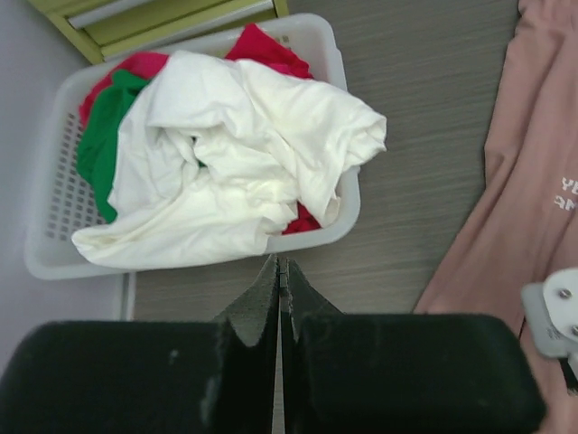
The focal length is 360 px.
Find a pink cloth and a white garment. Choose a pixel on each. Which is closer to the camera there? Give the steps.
Pink cloth: at (518, 235), depth: about 36.5 cm
White garment: at (275, 137), depth: about 31.7 cm
Comparison: 31.7 < 36.5
Answer: white garment
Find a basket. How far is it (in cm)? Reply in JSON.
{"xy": [65, 208], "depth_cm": 40.6}
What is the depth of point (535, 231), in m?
0.363
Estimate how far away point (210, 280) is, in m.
0.420
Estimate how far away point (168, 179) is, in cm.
34.4
